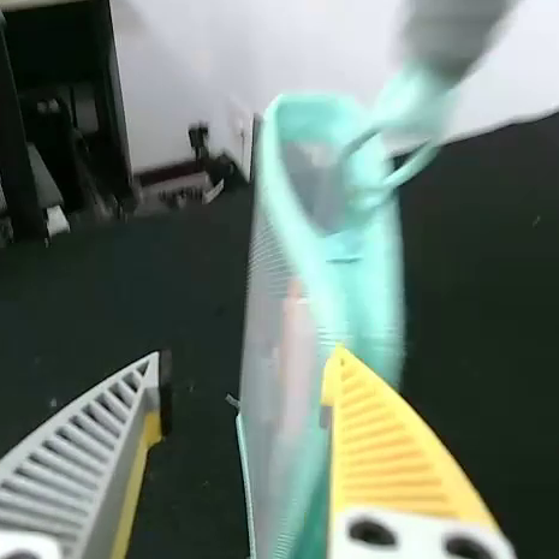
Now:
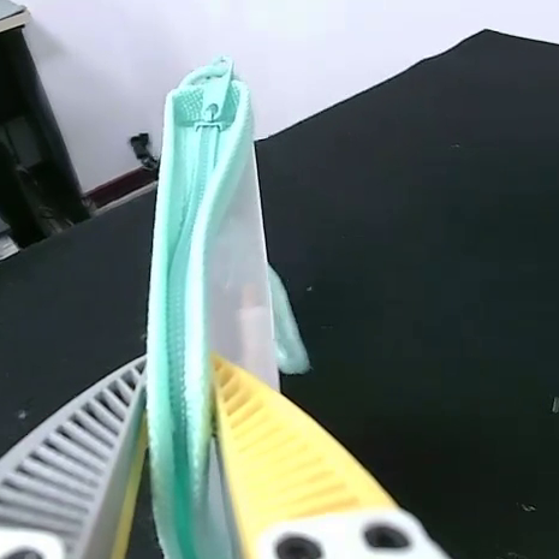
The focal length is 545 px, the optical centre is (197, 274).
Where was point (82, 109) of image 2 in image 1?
[149, 88]
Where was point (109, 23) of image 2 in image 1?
[195, 8]
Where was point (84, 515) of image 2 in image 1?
on the gripper
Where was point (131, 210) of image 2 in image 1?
[192, 215]
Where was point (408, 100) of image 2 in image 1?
[491, 161]
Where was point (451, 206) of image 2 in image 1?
[518, 285]
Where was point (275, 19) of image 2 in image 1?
[365, 42]
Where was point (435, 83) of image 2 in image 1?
[522, 149]
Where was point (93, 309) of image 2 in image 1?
[139, 309]
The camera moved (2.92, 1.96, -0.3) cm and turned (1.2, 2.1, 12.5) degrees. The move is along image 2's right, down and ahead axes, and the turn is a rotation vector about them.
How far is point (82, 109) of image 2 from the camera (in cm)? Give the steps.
Same point in image 1: (149, 88)
Lens distortion: small
With the camera's turn undone = (149, 88) rotated by (-1.2, -2.1, -12.5) degrees = (91, 117)
Disparity in x = 91 - 82 = 9 px, too small to triangulate
Depth ≈ 158.8 cm
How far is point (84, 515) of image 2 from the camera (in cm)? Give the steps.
Same point in image 1: it moves with the camera, so can't triangulate
Depth ≈ 8.1 cm
